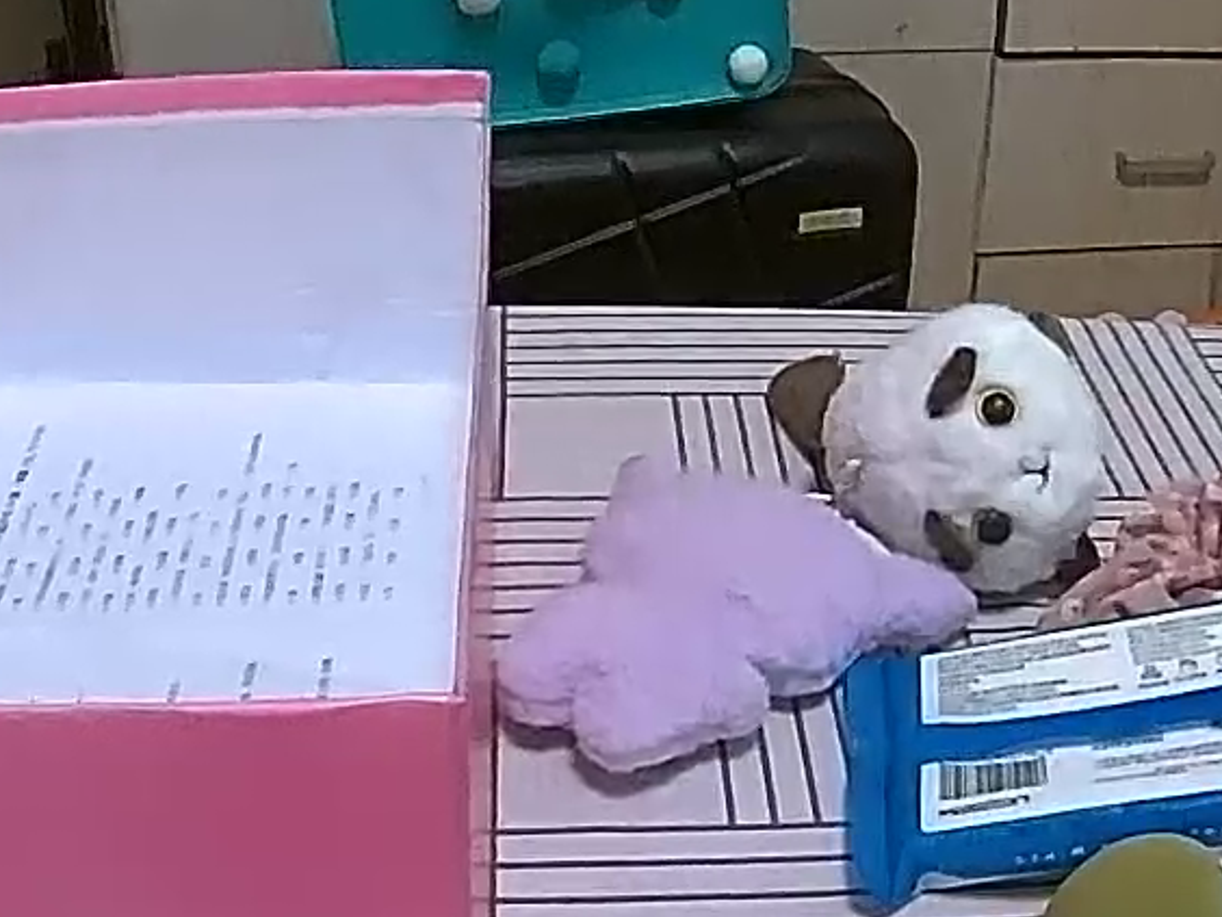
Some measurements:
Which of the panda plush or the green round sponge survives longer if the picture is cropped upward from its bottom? The panda plush.
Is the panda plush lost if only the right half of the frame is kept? No.
